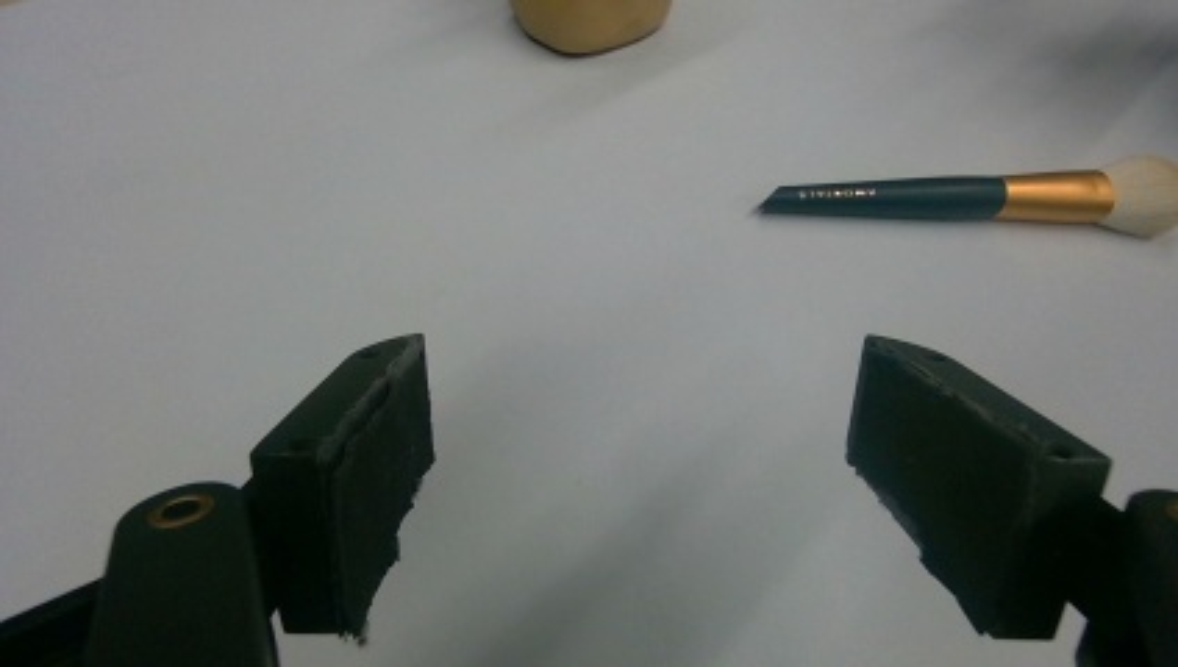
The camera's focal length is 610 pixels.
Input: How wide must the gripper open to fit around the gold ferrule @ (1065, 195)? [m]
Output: 0.02 metres
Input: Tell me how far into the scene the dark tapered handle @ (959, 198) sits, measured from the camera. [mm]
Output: 239 millimetres
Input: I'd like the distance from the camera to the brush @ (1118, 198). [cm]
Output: 24 centimetres
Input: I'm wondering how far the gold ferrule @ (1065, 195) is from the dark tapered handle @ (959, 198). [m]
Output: 0.04 metres
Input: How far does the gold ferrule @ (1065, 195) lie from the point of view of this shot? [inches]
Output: 10 inches
